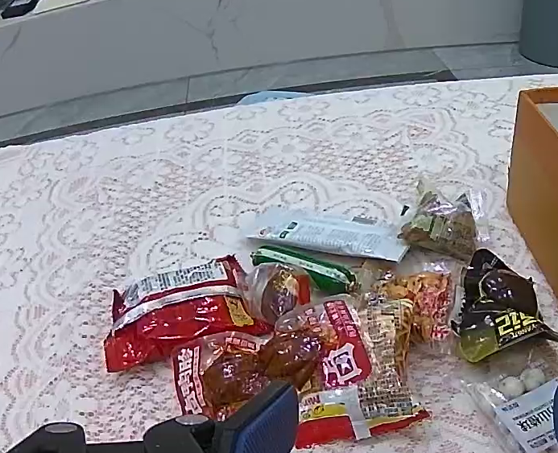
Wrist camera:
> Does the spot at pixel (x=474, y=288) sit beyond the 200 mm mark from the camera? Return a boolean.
True
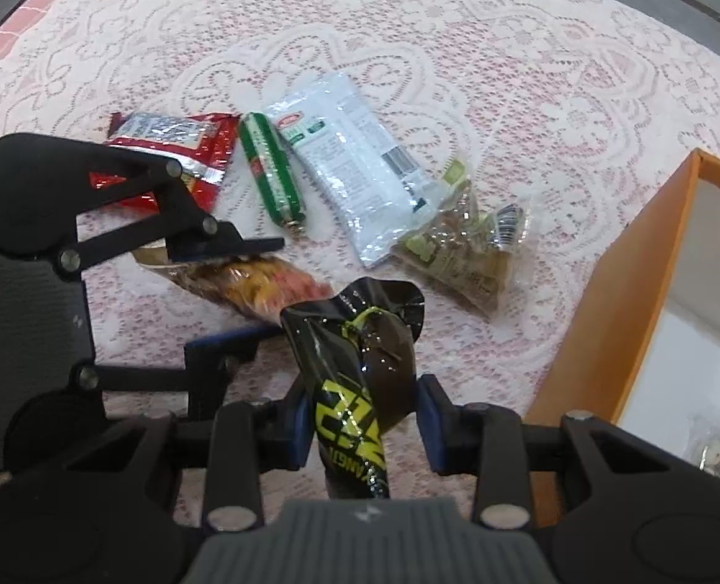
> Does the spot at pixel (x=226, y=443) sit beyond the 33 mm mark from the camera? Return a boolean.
True
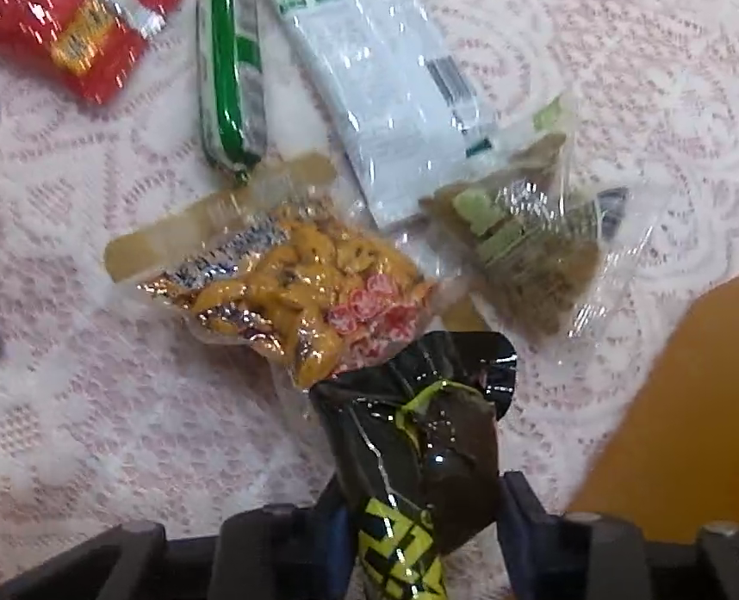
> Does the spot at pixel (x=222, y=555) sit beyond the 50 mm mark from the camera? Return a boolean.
True
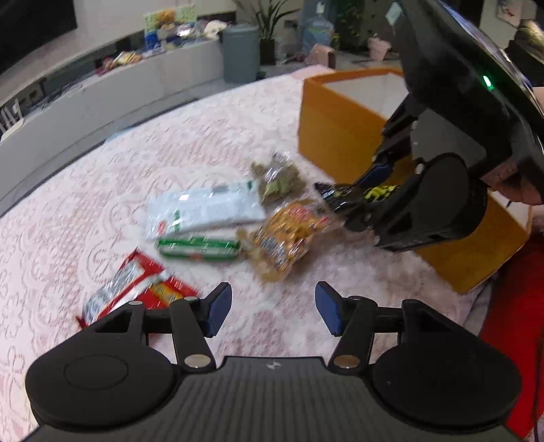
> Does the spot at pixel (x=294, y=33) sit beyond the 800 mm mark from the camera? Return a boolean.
True
